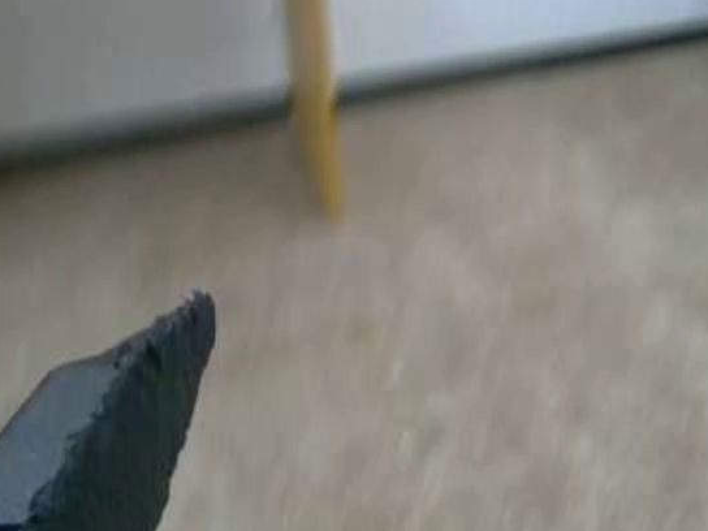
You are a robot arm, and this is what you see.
### Given the surface at [607, 33] and the surface at [380, 181], return the one closer to the camera.
surface at [380, 181]

### Given the surface at [510, 236] and the surface at [445, 31], return the one closer to the camera.
surface at [510, 236]

### Given the surface at [466, 328] and the surface at [89, 293], return the one closer to the camera.
surface at [466, 328]

